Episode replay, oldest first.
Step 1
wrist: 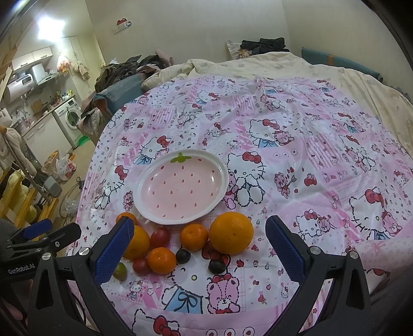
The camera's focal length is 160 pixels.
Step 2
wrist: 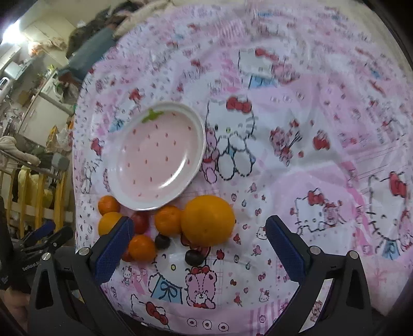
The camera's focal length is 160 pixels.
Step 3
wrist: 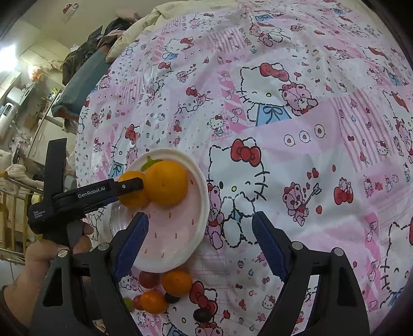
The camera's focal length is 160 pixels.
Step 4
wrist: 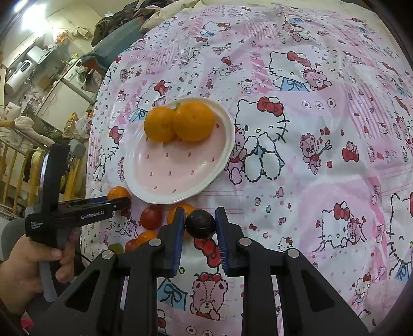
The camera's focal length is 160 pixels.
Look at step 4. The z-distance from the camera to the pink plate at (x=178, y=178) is 0.243 m.
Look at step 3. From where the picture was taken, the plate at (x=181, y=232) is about 0.220 m away.
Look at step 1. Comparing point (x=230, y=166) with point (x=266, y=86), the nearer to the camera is point (x=230, y=166).
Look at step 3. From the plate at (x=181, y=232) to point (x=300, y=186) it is 0.172 m.
